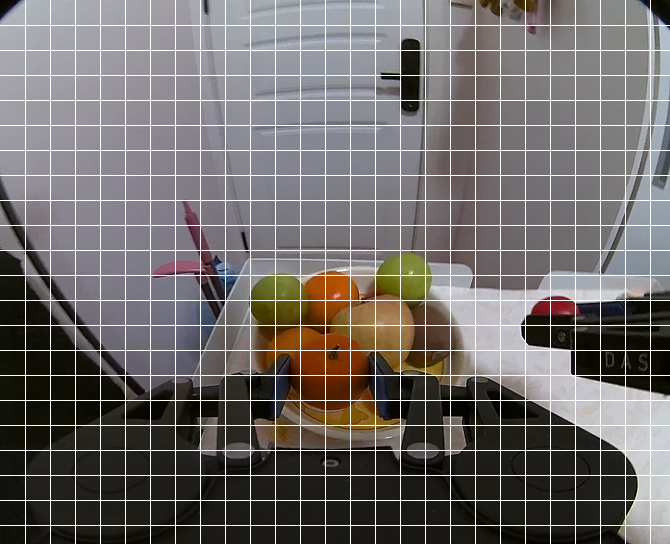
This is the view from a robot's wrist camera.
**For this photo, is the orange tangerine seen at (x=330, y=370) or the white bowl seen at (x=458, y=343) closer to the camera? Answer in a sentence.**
The nearer to the camera, of the orange tangerine seen at (x=330, y=370) and the white bowl seen at (x=458, y=343), is the orange tangerine.

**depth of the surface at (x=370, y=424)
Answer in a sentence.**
The camera sees the surface at (x=370, y=424) at a depth of 238 mm.

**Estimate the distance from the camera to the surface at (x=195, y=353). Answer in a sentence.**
In camera coordinates, the surface at (x=195, y=353) has a depth of 1081 mm.

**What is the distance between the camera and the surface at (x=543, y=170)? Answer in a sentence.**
Along the camera's viewing axis, the surface at (x=543, y=170) is 555 mm out.

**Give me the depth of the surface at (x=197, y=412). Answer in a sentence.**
Looking through the camera, the surface at (x=197, y=412) is about 92 mm away.

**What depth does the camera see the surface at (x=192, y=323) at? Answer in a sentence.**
From the lens, the surface at (x=192, y=323) is about 1055 mm away.

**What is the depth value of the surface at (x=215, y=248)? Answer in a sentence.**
In this image, the depth of the surface at (x=215, y=248) is roughly 1244 mm.

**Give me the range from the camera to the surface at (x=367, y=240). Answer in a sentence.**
In camera coordinates, the surface at (x=367, y=240) has a depth of 1351 mm.

